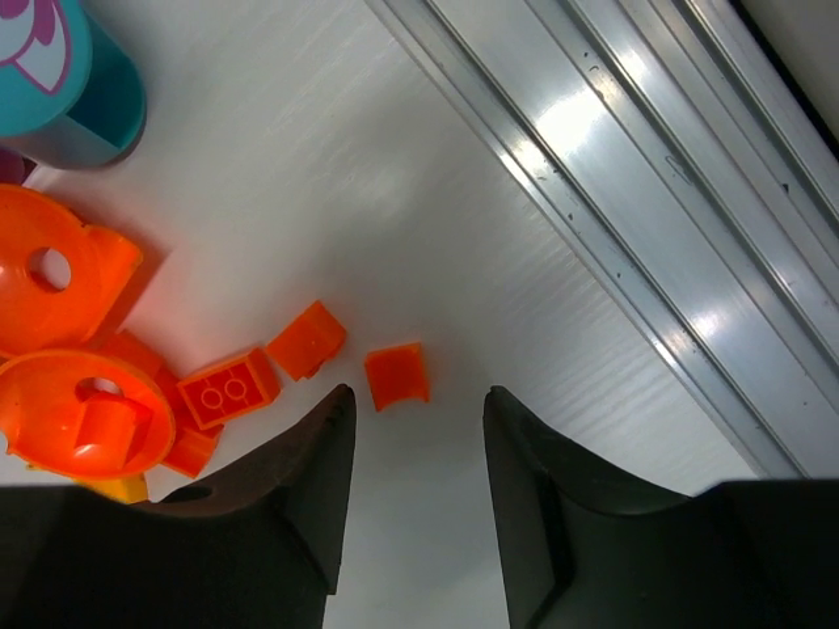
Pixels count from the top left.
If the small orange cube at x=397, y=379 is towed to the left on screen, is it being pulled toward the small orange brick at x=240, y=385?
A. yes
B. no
A.
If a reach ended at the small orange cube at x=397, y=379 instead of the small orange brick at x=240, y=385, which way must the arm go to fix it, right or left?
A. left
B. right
A.
